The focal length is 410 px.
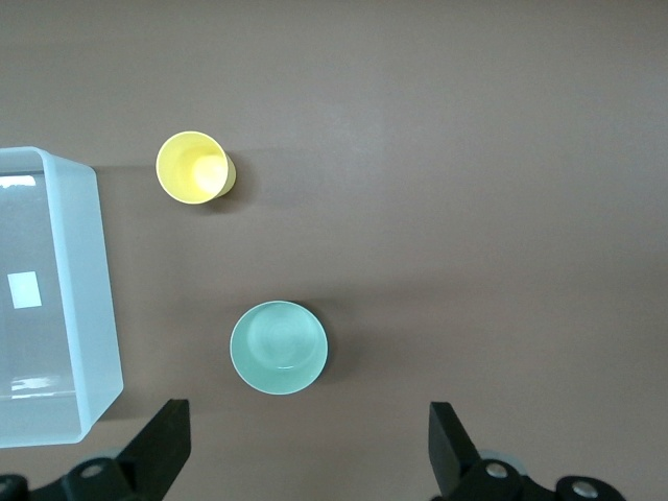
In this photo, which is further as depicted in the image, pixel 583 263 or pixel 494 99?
pixel 583 263

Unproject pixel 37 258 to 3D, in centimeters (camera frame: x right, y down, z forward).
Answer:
(-39.2, 0.4, 52.3)

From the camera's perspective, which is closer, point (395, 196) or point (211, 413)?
point (395, 196)

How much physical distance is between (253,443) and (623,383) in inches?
20.90

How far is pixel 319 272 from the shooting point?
1.765 ft

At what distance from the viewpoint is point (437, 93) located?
50.6cm

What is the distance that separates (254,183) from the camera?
52.0cm

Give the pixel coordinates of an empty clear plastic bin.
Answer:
(99, 303)

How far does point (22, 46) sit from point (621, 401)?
919 millimetres

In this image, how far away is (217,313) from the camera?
54.4cm

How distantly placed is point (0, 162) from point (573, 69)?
27.56 inches

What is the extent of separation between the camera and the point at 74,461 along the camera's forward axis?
569 mm

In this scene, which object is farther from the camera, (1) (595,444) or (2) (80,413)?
(1) (595,444)

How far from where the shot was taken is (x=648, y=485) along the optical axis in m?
0.588

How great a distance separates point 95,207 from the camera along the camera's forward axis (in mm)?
515

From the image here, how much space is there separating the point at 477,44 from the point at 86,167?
20.00 inches

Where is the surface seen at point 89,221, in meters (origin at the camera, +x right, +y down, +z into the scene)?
(-0.306, -0.041, 0.495)

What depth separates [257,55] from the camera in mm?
498
